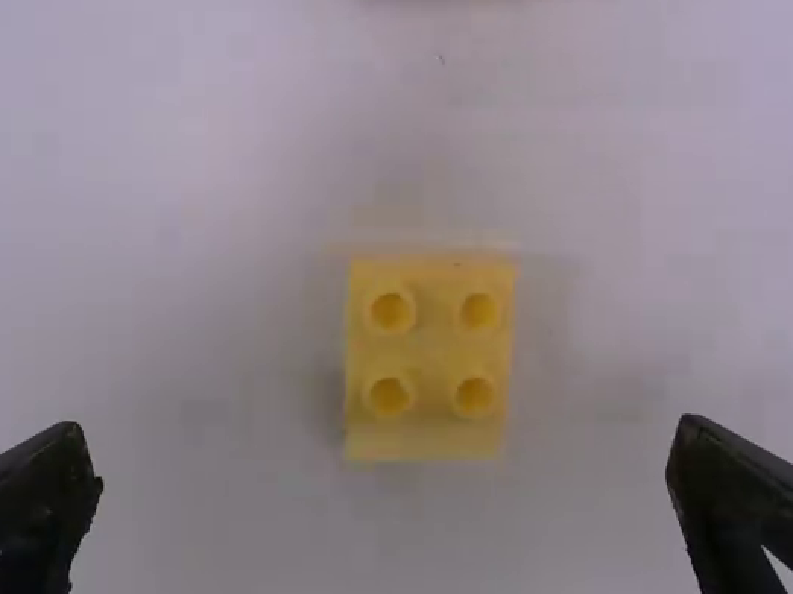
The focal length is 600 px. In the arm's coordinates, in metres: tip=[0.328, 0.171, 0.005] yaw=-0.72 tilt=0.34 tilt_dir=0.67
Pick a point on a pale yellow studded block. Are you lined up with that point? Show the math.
Pale yellow studded block: pixel (427, 316)
Spot straight below the gripper: (375, 403)
Gap right in the image ≈ 0.010 m
Gap up in the image ≈ 0.017 m
Image right, in the arm's axes = (cos(yaw), sin(yaw)) = (cos(-0.72), sin(-0.72)) = (0.752, -0.659)
Image up, in the arm's axes = (-sin(yaw), cos(yaw)) = (0.659, 0.752)
Move = gap right × image right + gap up × image up = 0.010 × (0.752, -0.659) + 0.017 × (0.659, 0.752) = (0.019, 0.006) m
Target = tip + move = (0.328, 0.171) + (0.019, 0.006) = (0.347, 0.177) m
Length of the move = √(0.019² + 0.006²) = 0.01992 m
Lined up (within 0.02 m)? 0.01992 < 0.02, so yes
